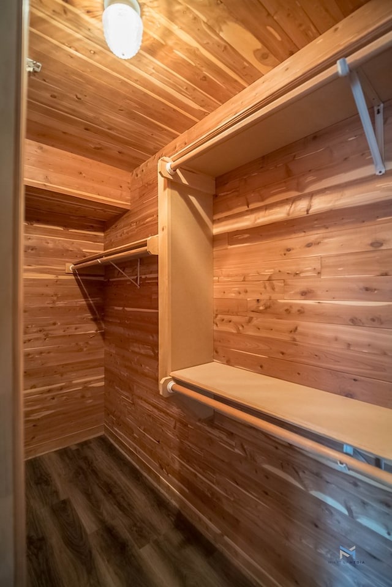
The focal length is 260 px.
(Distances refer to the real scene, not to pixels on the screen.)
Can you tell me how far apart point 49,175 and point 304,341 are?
195cm

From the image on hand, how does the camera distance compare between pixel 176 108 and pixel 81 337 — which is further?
pixel 81 337

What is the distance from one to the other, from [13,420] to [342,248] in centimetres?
112

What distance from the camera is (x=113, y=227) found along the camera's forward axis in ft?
7.97

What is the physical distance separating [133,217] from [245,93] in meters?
1.23

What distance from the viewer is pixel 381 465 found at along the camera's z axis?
770mm

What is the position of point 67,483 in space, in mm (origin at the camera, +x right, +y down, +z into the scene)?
(-976, 1446, 1939)

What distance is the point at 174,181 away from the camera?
132 centimetres

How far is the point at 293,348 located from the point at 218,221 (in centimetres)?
81

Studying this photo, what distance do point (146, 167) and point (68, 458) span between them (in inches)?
100

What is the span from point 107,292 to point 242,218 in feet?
5.68

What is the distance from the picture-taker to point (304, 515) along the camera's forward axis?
43.1 inches

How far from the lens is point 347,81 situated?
82cm

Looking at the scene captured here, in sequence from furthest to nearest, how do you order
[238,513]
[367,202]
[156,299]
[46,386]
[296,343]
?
1. [46,386]
2. [156,299]
3. [238,513]
4. [296,343]
5. [367,202]

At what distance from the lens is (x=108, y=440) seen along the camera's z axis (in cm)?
251

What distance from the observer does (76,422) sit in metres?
2.47

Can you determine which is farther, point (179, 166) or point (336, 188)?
point (179, 166)

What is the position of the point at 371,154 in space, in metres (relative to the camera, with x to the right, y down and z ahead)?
(0.63, -0.50, 0.92)

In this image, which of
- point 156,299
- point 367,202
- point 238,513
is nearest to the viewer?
point 367,202

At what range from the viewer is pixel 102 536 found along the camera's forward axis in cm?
153

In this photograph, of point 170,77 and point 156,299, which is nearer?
point 170,77

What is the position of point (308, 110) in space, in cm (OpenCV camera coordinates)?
(42, -69, 95)

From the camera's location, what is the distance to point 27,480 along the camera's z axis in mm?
2027
